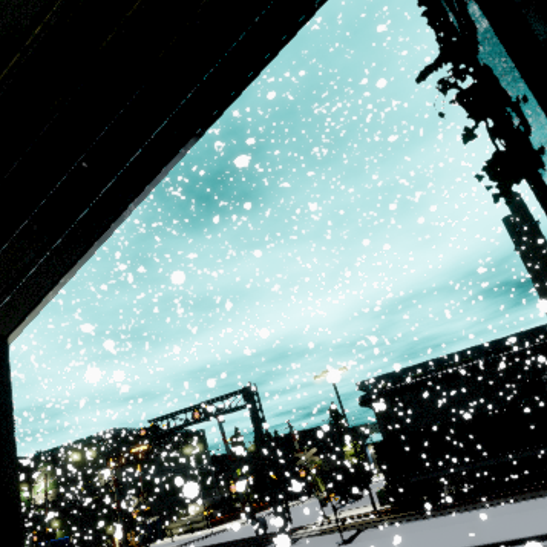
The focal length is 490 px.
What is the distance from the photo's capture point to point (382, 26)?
756 centimetres

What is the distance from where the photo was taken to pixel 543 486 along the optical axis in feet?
80.8

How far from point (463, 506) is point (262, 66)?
2634cm

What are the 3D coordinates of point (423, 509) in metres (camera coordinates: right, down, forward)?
(8.04, 13.19, 27.65)

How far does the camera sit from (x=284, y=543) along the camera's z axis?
207 inches

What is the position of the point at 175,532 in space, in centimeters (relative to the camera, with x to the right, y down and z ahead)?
(-1344, 3494, 6206)

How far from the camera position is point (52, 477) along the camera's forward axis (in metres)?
63.3

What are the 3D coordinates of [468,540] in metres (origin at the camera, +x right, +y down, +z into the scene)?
(6.24, 8.88, 16.61)

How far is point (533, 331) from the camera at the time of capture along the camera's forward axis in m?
46.1

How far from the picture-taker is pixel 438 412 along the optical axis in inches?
1869

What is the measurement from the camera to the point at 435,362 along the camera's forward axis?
157 feet

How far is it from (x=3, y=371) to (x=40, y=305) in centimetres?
87

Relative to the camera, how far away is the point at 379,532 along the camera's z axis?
24352 mm

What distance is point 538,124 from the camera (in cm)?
376
